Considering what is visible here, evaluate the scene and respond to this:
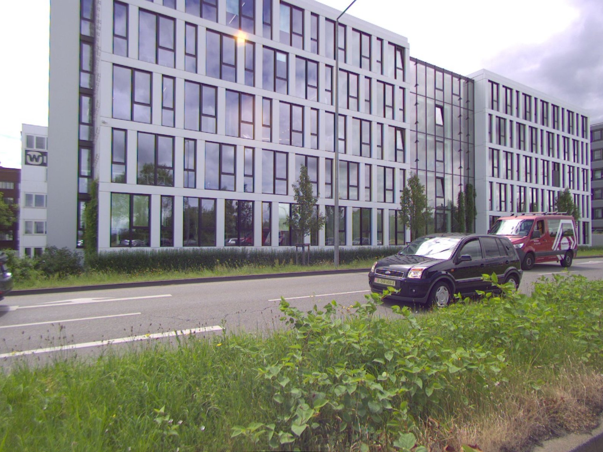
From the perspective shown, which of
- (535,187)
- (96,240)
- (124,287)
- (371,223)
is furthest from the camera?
(535,187)

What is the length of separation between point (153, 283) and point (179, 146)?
14251mm

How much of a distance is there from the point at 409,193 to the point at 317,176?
22.4 feet

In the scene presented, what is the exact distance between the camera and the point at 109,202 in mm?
20436

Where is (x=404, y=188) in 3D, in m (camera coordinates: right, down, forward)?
(7.49, -2.59, 27.27)

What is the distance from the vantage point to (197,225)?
911 inches

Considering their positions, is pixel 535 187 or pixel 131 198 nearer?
pixel 131 198

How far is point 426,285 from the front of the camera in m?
7.82

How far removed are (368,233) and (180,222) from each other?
51.7ft

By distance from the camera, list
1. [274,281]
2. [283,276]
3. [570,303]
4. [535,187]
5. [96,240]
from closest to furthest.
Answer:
[570,303] → [274,281] → [283,276] → [96,240] → [535,187]

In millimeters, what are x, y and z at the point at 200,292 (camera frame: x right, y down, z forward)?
(-2411, 1511, 8730)

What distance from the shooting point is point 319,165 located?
28.3 m

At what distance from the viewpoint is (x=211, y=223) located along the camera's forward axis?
78.0 feet

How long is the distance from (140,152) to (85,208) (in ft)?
24.3

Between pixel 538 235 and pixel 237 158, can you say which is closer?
pixel 538 235

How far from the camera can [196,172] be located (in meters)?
23.1

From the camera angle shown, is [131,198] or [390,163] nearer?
[131,198]

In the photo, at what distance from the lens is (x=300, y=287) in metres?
9.73

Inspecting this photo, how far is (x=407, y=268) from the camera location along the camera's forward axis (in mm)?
8164

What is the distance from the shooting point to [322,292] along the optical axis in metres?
9.04

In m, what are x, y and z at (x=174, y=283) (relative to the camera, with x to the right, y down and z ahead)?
(-3.54, 1.52, 10.18)

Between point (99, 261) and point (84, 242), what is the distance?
3775mm

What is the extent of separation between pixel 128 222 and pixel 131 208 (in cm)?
80
